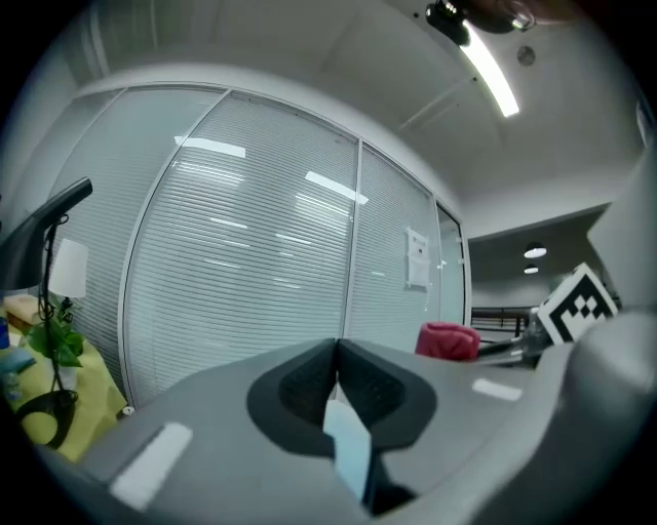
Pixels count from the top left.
Is the gap between the camera and the surface at column 341, row 182 smaller than 20 inches? True or false?
Answer: false
Depth reading at the surface at column 381, row 178, in inches?
Answer: 45.6 inches
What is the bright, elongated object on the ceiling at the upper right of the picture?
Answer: It is a ceiling light that is switched on.
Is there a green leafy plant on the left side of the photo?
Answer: Yes, a green leafy plant is visible on the left side.
Which one is less deep in the scene, the cloth at column 449, row 339 or the surface at column 461, row 214?
Answer: the cloth at column 449, row 339
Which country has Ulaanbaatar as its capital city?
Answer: Ulaanbaatar is the capital city of Mongolia.
The surface at column 401, row 193 from the cloth at column 449, row 339, distance, in inches?
Answer: 56.2 inches
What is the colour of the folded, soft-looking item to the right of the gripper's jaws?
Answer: The item is a pinkish red.
